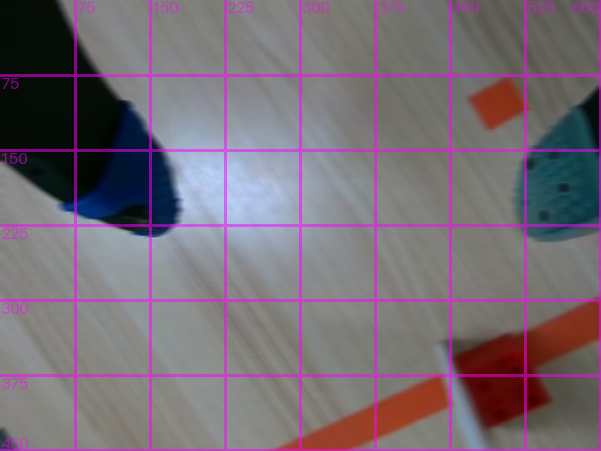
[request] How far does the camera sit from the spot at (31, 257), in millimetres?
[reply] 278
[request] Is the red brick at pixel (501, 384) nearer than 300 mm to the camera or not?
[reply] yes
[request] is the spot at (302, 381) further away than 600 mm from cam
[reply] no
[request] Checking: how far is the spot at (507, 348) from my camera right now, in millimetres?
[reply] 202
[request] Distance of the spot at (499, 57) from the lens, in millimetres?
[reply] 195
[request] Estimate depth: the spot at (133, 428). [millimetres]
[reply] 283
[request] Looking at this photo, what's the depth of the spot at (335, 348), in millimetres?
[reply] 238
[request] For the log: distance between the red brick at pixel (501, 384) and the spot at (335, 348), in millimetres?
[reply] 87
